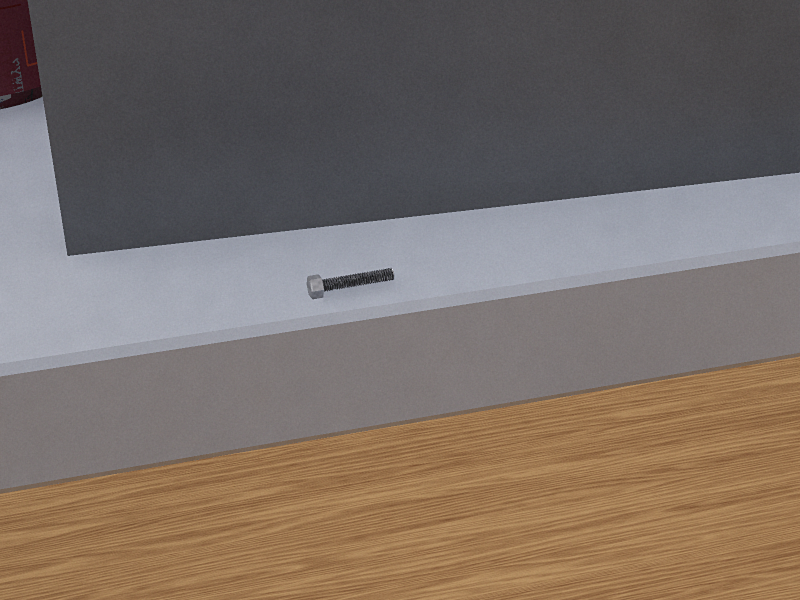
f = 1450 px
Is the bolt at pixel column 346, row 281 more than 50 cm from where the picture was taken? No
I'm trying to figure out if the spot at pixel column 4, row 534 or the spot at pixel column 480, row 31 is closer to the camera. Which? The spot at pixel column 480, row 31 is closer.
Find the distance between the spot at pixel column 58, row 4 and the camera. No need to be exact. 34 cm from the camera.
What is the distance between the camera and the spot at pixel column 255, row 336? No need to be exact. Close to 31 cm.
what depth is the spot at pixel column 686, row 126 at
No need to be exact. Depth: 38 cm.
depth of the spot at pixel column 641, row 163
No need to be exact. Its depth is about 38 cm.
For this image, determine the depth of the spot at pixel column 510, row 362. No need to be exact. 33 cm or so.
